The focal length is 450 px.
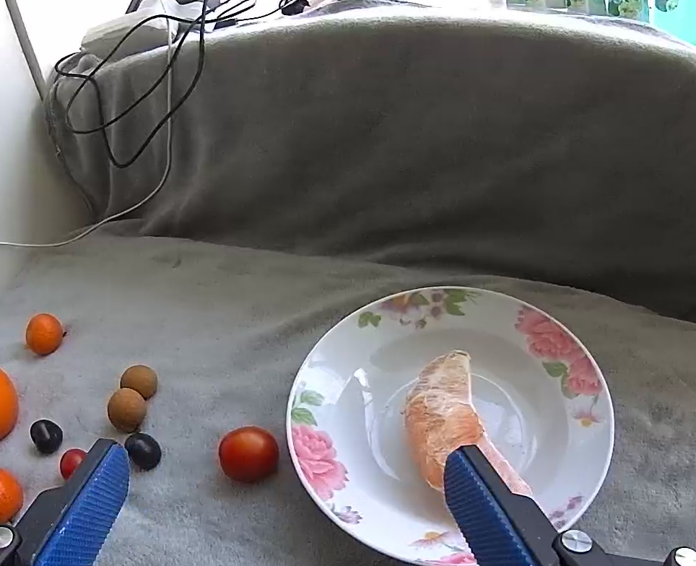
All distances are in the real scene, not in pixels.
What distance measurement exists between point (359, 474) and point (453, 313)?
0.121 metres

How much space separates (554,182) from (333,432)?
0.231 meters

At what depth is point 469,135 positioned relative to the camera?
0.991ft

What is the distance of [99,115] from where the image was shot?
0.388m

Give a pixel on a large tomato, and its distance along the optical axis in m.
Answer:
[248,453], 0.217 m

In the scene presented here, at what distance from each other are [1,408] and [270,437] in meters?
0.210

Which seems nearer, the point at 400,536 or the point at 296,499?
the point at 400,536

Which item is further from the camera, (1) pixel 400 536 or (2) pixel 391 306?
(2) pixel 391 306

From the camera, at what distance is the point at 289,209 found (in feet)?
1.323

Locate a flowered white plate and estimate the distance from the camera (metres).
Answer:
(580,450), 0.194 metres

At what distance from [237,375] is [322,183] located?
0.178 m

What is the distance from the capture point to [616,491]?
19.1 cm

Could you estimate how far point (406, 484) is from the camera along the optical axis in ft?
0.692

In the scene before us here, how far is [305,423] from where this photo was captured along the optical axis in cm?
22.3

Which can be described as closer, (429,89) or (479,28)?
(479,28)

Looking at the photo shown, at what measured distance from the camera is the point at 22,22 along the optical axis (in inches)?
14.03

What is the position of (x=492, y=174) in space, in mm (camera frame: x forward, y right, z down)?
(313, 108, -81)

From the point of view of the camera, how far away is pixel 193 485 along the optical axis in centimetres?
22.3

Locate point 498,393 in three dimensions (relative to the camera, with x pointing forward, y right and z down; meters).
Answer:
(0.250, 0.092, 0.064)

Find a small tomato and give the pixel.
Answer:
[73,462]
